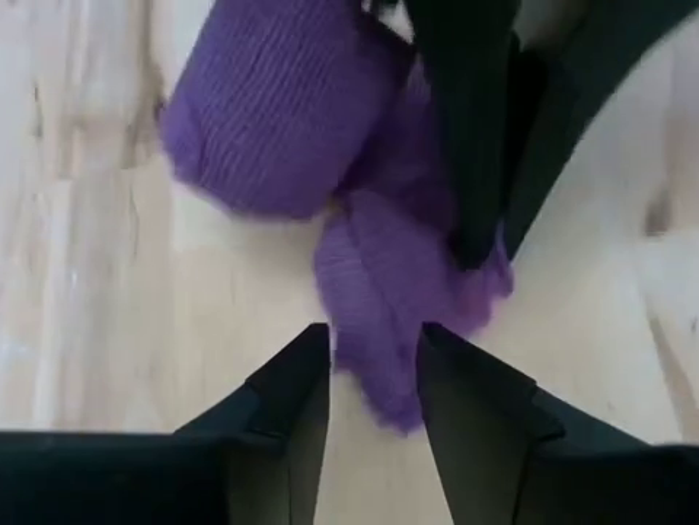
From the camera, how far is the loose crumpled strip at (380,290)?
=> about 5.3 inches
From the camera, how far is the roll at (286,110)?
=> about 4.2 inches
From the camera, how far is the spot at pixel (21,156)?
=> about 6.4 inches
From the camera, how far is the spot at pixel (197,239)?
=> about 5.8 inches
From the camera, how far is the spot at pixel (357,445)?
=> about 5.0 inches
